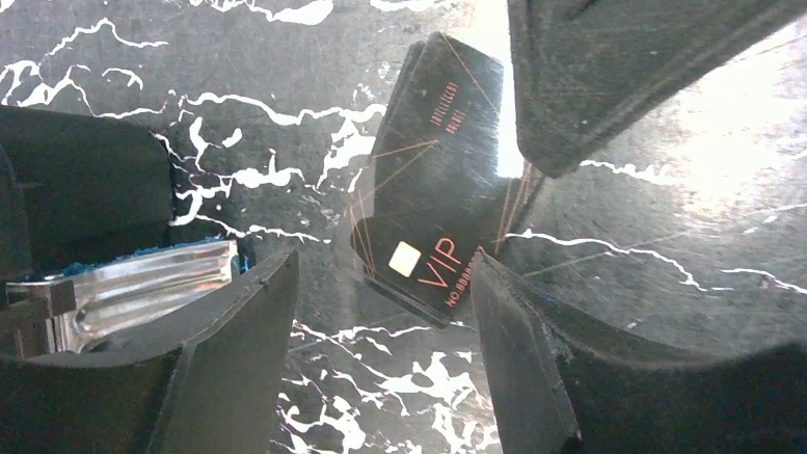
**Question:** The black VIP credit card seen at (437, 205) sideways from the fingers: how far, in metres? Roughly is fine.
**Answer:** right 0.02 m

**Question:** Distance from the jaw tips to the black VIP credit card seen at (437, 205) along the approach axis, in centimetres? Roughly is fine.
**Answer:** approx. 2 cm

